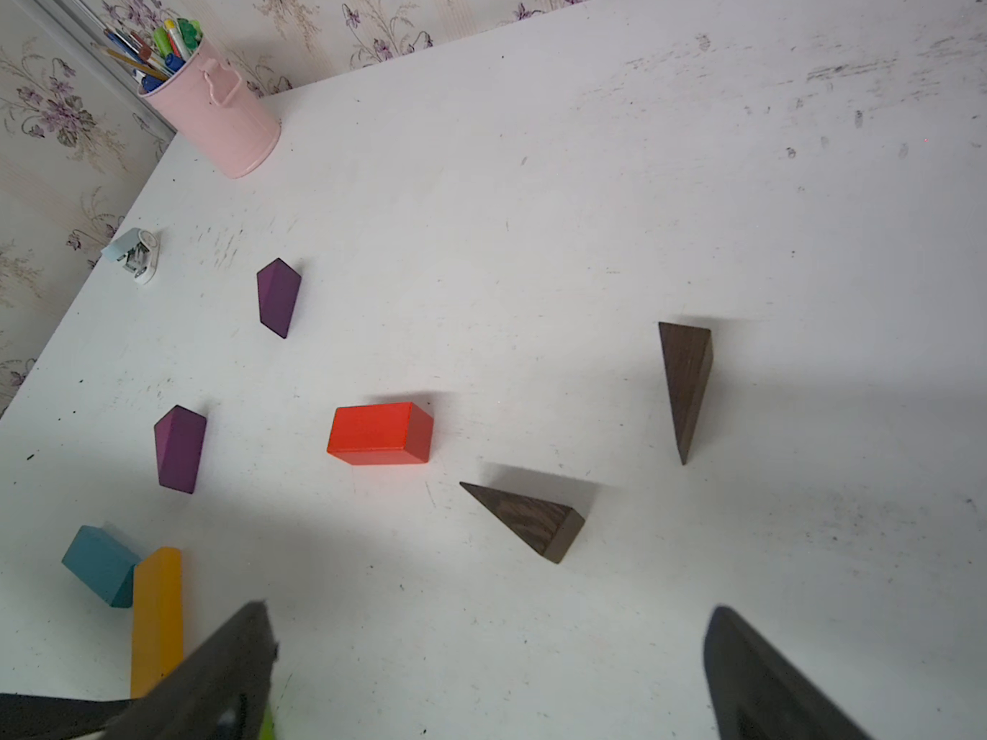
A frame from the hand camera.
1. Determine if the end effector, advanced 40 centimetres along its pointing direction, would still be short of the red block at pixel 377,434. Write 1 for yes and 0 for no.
0
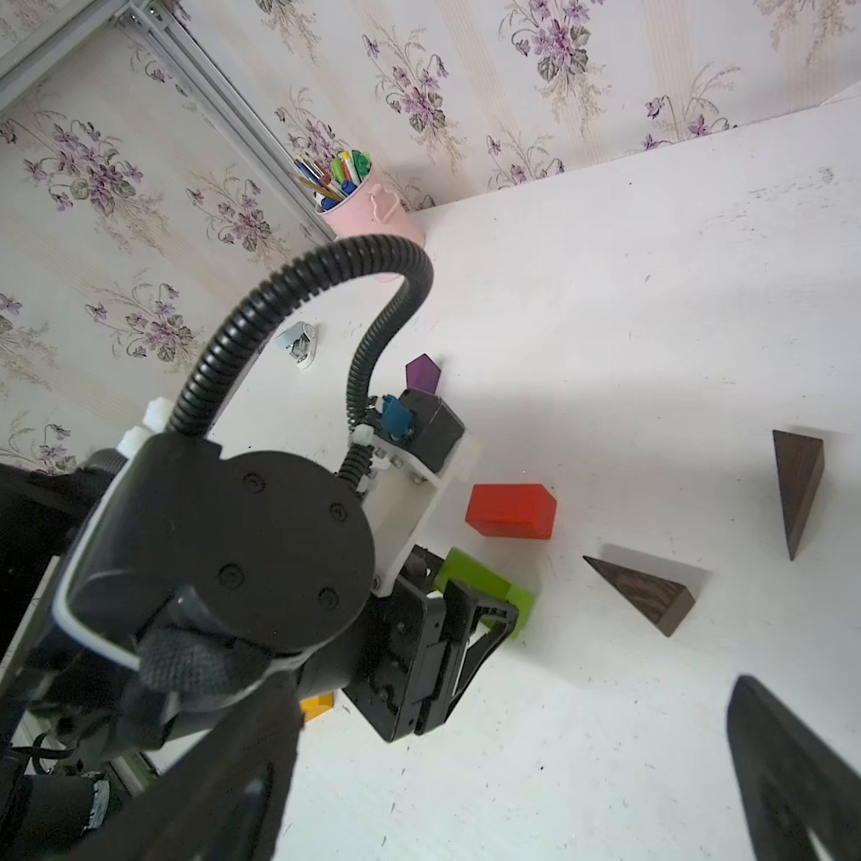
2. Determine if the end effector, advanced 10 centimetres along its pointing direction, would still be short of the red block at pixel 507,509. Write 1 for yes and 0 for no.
1
